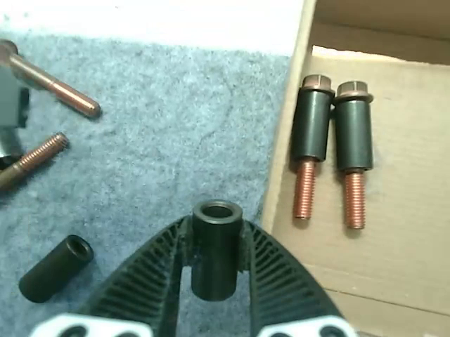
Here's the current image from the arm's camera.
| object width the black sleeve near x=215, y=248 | 18 mm |
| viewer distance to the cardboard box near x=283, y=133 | 126 mm |
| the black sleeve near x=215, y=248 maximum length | 38 mm |
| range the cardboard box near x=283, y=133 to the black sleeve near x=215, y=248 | 52 mm |
